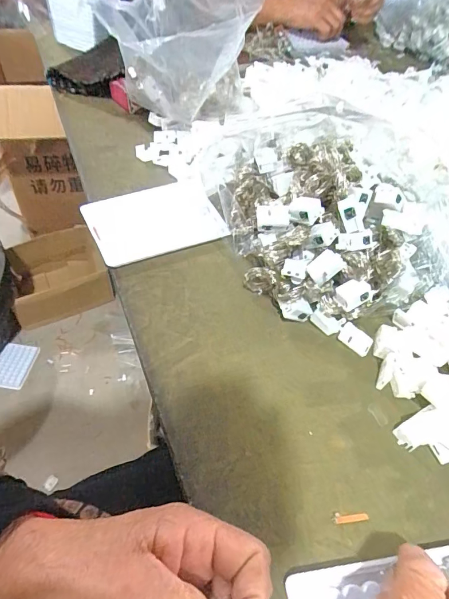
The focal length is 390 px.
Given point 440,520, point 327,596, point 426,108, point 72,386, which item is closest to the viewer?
point 327,596

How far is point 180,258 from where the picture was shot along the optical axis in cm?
38.0

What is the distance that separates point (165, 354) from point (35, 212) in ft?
3.693

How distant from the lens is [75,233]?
119.4cm

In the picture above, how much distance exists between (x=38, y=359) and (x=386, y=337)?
1004 mm

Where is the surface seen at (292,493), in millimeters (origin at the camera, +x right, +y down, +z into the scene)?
(44, 127, 254)

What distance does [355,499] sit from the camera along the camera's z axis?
0.257 m

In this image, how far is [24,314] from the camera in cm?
106.9

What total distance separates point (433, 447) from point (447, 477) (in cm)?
2.1

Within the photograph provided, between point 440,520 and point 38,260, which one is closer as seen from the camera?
point 440,520

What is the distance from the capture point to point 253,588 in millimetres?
182

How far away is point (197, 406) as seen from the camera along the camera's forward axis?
28.5 centimetres

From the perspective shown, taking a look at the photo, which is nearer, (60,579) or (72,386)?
(60,579)

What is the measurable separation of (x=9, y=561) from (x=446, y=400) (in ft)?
0.936

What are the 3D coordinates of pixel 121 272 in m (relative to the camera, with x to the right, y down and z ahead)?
(-0.094, -0.024, 0.355)

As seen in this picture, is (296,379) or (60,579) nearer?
(60,579)

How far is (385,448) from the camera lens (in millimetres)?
281

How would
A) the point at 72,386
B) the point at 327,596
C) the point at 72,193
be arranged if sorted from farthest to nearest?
1. the point at 72,193
2. the point at 72,386
3. the point at 327,596

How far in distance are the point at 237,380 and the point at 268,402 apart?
2.8cm

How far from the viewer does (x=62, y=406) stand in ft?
3.340

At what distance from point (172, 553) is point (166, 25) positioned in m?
0.486

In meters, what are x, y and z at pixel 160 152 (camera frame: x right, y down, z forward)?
(-0.081, -0.185, 0.488)

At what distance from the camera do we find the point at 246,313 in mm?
347
